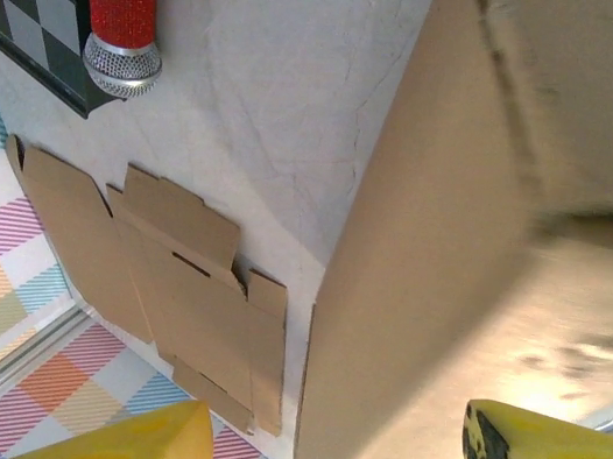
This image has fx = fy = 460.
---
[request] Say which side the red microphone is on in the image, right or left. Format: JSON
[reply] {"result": "left"}
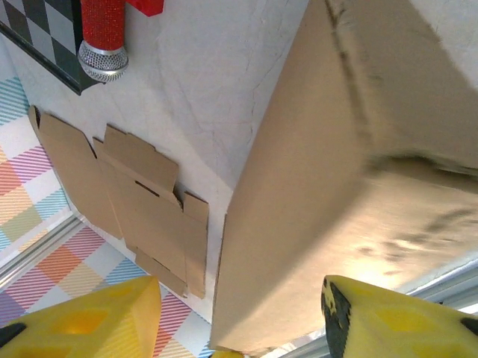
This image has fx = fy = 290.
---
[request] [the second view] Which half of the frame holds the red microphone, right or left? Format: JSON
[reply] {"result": "left"}
